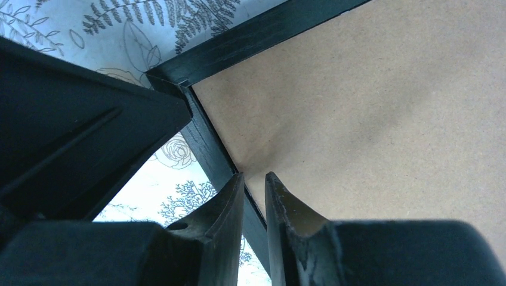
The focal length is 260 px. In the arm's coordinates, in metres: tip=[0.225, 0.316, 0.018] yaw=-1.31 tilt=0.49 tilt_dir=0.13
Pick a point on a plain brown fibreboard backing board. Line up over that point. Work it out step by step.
Plain brown fibreboard backing board: at (361, 109)
Spot straight below the gripper: (253, 171)
Offset right in the image ~ 0.060 m
Offset up in the image ~ 0.037 m
Image right, in the arm's axes = (cos(yaw), sin(yaw)) = (cos(-1.31), sin(-1.31)) = (0.258, -0.966)
Image up, in the arm's axes = (-sin(yaw), cos(yaw)) = (0.966, 0.258)
Move = offset right * image right + offset up * image up = 0.060 * (0.258, -0.966) + 0.037 * (0.966, 0.258) = (0.051, -0.048) m
Goal = tip + move = (0.225, 0.316) + (0.051, -0.048) = (0.276, 0.268) m
Length of the move = sqrt(0.051**2 + (-0.048)**2) = 0.070 m
Lined up already (within 0.02 m)? 0.070 >= 0.02, so no
